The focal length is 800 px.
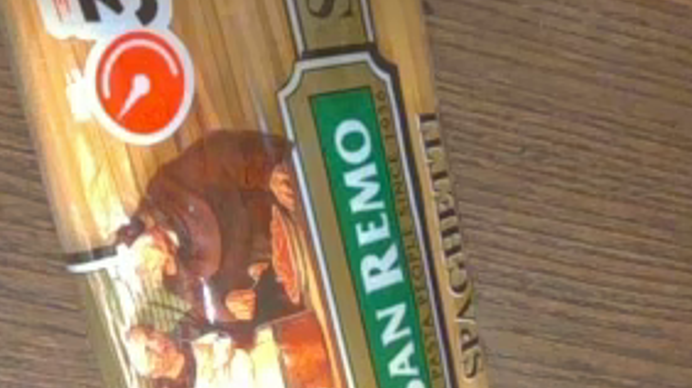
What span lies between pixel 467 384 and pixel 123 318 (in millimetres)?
68

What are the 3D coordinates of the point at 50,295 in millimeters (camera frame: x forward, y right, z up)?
(175, -65, -23)

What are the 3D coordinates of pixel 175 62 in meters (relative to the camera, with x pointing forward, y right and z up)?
(0.137, -0.029, 0.022)

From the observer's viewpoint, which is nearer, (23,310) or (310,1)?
(310,1)

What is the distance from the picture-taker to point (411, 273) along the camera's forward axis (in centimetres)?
14.9

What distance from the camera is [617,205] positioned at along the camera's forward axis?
18.9 centimetres

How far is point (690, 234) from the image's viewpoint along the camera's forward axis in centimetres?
19.2

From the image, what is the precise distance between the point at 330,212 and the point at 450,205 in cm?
3.2

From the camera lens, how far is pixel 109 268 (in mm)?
146

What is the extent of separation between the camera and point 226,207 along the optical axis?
5.39 inches

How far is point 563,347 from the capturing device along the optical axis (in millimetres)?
189

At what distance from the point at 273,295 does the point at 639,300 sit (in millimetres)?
100

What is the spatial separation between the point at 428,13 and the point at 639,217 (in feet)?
0.23

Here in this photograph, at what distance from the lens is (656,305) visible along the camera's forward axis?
0.628 ft

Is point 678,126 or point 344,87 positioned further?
point 678,126

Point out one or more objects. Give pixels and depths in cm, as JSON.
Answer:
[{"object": "packet", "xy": [288, 266], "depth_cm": 13.7}]

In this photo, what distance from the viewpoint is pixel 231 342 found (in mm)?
138

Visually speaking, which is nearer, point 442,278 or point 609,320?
point 442,278
